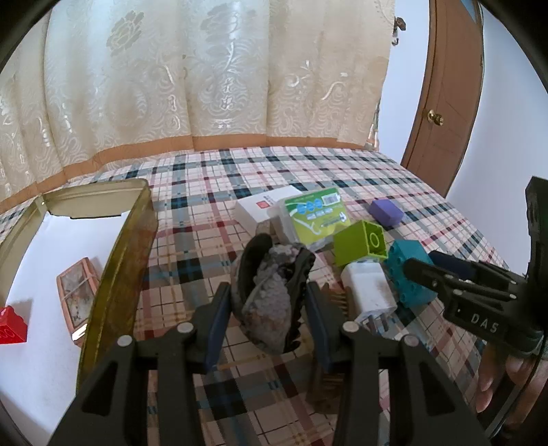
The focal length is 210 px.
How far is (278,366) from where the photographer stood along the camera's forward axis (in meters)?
0.120

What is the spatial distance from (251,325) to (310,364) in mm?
63

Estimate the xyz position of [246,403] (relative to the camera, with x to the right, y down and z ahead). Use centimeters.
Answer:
(-1.3, 10.5, 9.8)

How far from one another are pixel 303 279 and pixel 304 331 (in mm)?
51

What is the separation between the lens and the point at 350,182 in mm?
342

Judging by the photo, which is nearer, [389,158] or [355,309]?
[355,309]

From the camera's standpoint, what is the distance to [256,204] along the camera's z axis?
20.9 cm

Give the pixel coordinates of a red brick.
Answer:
(12, 326)

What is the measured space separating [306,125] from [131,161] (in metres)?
0.370

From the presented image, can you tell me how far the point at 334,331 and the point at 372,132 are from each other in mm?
639

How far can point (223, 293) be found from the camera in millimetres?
100

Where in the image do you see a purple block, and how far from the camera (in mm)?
(387, 213), 246 mm

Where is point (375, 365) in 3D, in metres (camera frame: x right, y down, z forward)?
(0.035, 0.043, 0.052)

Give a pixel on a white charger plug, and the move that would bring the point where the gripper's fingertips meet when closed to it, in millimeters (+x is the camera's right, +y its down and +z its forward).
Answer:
(368, 292), offset (80, 11, 18)

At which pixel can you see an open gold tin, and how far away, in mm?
[120,274], 114 mm

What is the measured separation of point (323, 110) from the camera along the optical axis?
0.394 metres

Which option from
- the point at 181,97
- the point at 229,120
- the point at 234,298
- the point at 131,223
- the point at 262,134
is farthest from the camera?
the point at 262,134

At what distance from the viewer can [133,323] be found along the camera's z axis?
12.3cm

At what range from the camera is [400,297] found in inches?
6.48

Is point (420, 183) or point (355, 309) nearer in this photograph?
point (355, 309)

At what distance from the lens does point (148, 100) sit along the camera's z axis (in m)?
0.262

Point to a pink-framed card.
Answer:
[77,295]

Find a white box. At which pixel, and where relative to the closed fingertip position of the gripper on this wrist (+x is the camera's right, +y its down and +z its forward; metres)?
(264,209), offset (-0.004, -0.059, 0.074)
